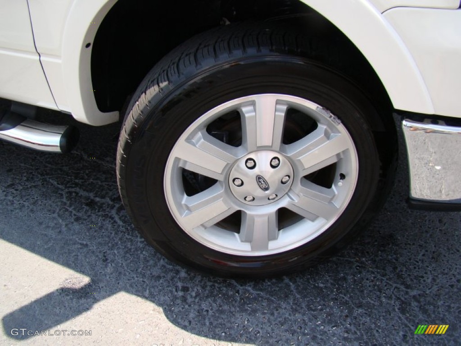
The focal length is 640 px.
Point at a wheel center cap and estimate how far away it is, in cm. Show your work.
Pixel: (261, 177)
Opposite edges: (229, 187), (292, 168)
Apparent size = √((292 − 229)² + (187 − 168)²) = 66 px
Real size ≈ 18.6 cm
Depth = focal length × real size / apparent size = 640 × 18.6 / 66 = 180.4 cm
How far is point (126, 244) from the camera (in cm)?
209.8
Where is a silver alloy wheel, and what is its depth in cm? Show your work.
Pixel: (266, 167)
Opposite edges: (166, 200), (356, 153)
Apparent size = √((356 − 166)² + (200 − 153)²) = 196 px
Real size ≈ 55.2 cm
Depth = focal length × real size / apparent size = 640 × 55.2 / 196 = 180.2 cm
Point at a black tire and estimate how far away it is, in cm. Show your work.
Pixel: (219, 84)
Opposite edges: (118, 170), (369, 101)
Apparent size = √((369 − 118)² + (170 − 101)²) = 260 px
Real size ≈ 69.0 cm
Depth = focal length × real size / apparent size = 640 × 69.0 / 260 = 169.8 cm
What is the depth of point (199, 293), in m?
1.943
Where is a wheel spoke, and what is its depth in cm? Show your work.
Pixel: (318, 150)
Opposite edges: (292, 159), (347, 139)
Apparent size = √((347 − 292)² + (159 − 139)²) = 59 px
Real size ≈ 16.2 cm
Depth = focal length × real size / apparent size = 640 × 16.2 / 59 = 175.7 cm
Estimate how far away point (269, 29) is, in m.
1.662
